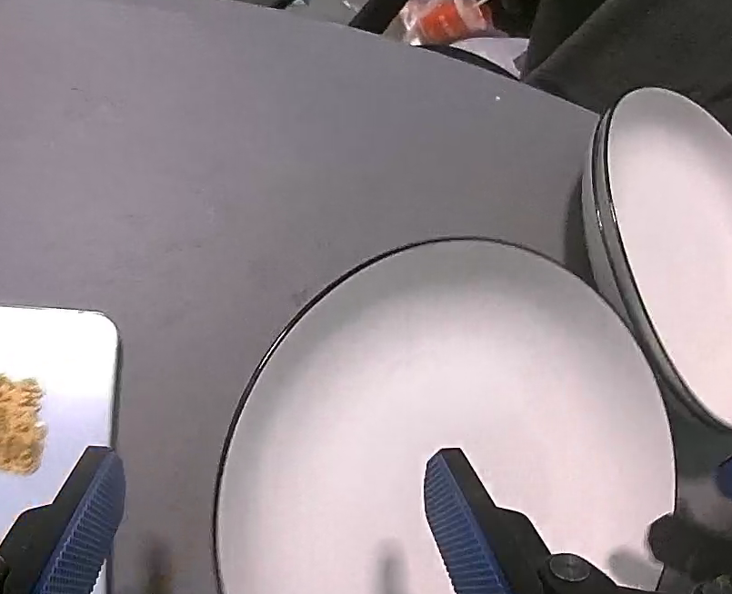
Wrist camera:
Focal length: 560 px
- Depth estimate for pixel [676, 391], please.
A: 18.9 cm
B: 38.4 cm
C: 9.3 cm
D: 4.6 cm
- A
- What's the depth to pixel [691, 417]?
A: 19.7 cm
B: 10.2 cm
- A
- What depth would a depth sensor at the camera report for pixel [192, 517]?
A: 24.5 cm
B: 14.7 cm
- B
